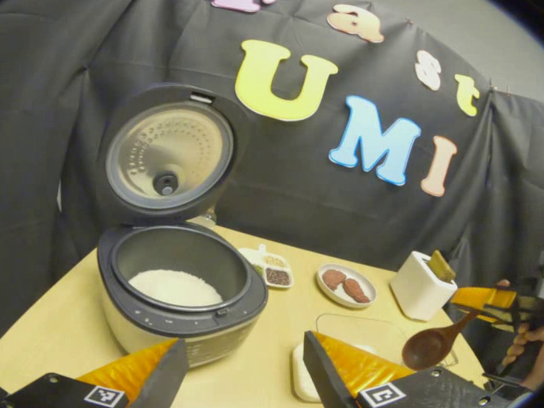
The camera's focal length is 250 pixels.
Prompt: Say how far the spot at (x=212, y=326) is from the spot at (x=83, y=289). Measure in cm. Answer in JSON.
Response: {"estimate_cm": 31.2}

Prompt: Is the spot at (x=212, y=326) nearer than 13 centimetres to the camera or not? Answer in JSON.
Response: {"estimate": false}

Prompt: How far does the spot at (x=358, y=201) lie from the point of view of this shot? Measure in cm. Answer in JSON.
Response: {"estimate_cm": 95.2}

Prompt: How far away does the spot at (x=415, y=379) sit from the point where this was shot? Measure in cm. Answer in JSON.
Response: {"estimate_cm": 6.4}

